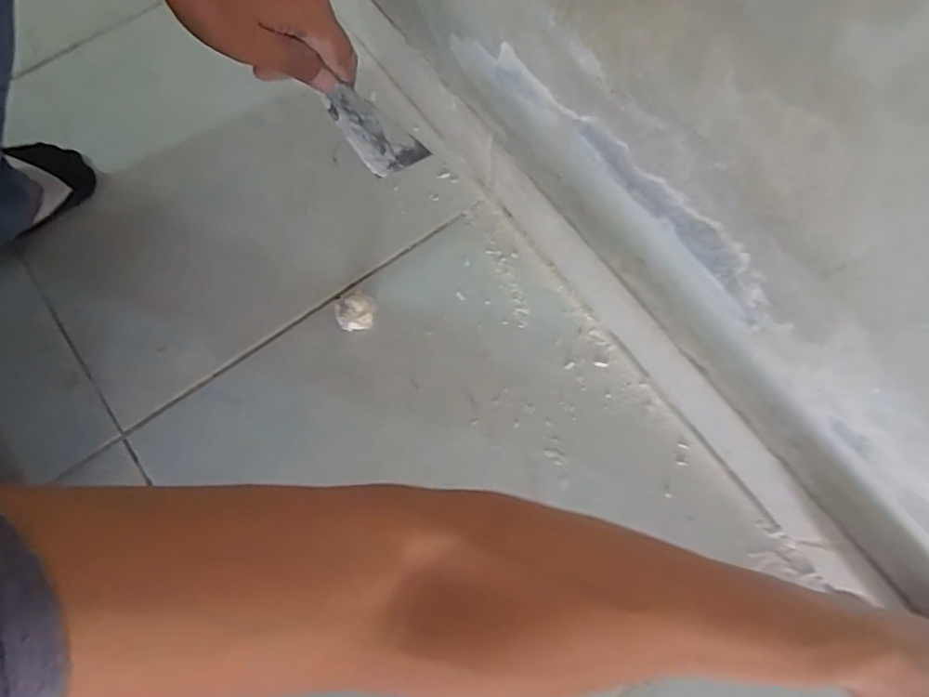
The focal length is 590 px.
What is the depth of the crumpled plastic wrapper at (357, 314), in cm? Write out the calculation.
Edges: (334, 309), (375, 309)
True span ≈ 3.7 cm
Apparent span = 375 − 334 = 41 px
Depth = focal length × true span ÷ apparent span = 590 × 3.7 ÷ 41 = 53.2 cm
